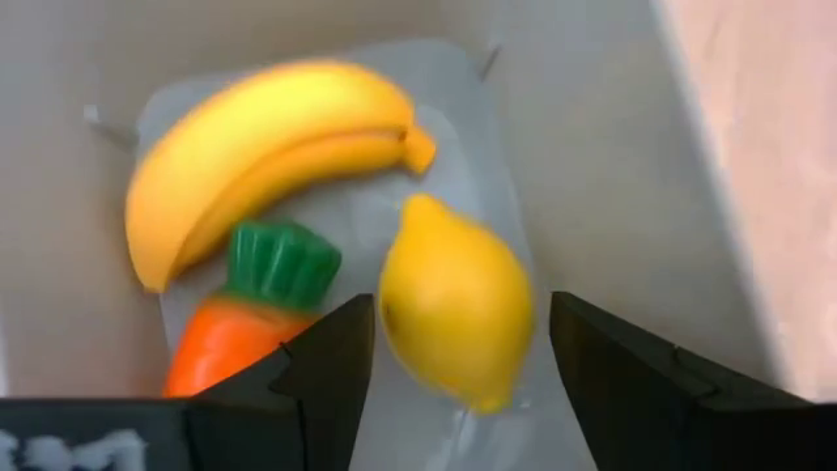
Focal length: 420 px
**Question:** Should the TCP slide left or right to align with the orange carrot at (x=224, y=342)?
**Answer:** Left

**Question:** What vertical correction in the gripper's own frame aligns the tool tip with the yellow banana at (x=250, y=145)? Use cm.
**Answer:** 3.9 centimeters up

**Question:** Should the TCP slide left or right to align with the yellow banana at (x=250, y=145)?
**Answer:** Left

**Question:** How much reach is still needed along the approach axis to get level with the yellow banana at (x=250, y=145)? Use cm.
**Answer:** 1.8 centimeters

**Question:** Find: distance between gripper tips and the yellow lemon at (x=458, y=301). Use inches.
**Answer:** 0.3 inches

